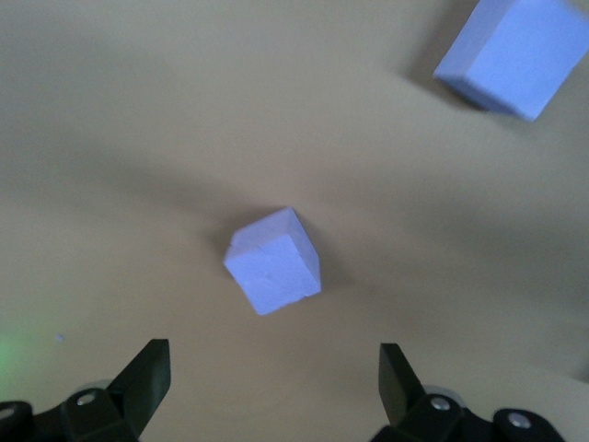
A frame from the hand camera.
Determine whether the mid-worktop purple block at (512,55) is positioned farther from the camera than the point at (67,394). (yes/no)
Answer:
No.
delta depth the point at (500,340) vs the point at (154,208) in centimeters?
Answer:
5.7 centimetres.
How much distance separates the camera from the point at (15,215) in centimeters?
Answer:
32.6 centimetres.
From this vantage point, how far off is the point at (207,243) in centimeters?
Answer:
33.7 centimetres.
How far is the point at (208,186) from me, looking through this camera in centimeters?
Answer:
31.6 centimetres.
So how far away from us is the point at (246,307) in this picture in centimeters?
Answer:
36.4 centimetres.
